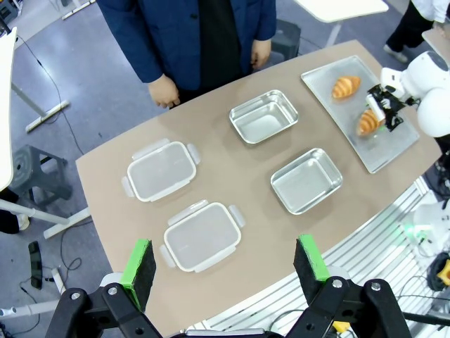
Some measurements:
Prompt: Which side edge of the image is the tray near (378,148) not close to, right or left? Format: JSON
Response: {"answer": "left"}

Prompt: Suppose a half-photo thumbnail must exclude the part of the tray near (378,148). Which half, left or right, should it show? Format: JSON
Response: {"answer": "left"}

